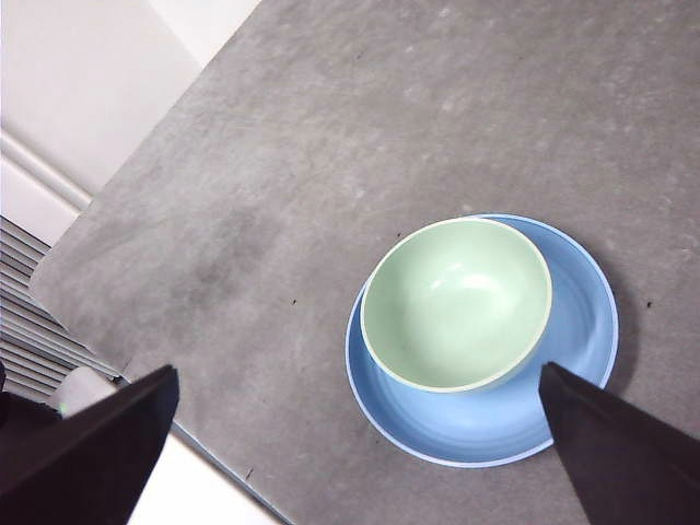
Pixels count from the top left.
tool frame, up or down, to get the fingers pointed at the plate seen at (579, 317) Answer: Down.
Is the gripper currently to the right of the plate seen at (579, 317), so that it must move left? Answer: No.
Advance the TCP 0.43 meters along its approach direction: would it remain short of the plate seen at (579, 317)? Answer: No.
